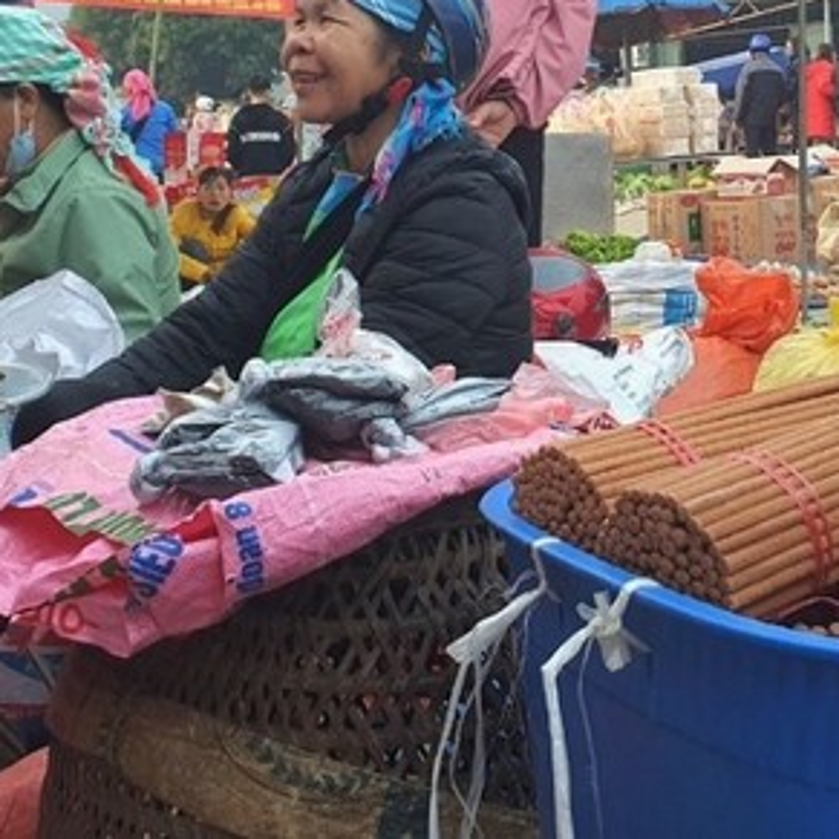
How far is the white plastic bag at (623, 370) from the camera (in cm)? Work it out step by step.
Edges: (537, 359), (691, 341)
Physical size ≈ 20.7 cm
Apparent size = √((691 − 537)² + (359 − 341)²) = 155 px
Focal length ≈ 1600 px
Depth = focal length × physical size ÷ apparent size = 1600 × 20.7 ÷ 155 = 213.7 cm
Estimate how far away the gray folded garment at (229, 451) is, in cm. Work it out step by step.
Edges: (134, 469), (305, 448)
Physical size ≈ 18.0 cm
Apparent size = √((305 − 134)² + (469 − 448)²) = 172 px
Depth = focal length × physical size ÷ apparent size = 1600 × 18.0 ÷ 172 = 167.4 cm
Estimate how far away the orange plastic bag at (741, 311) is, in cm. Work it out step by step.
Edges: (699, 294), (800, 294)
Physical size ≈ 24.4 cm
Apparent size = 800 − 699 = 101 px
Depth = focal length × physical size ÷ apparent size = 1600 × 24.4 ÷ 101 = 386.5 cm
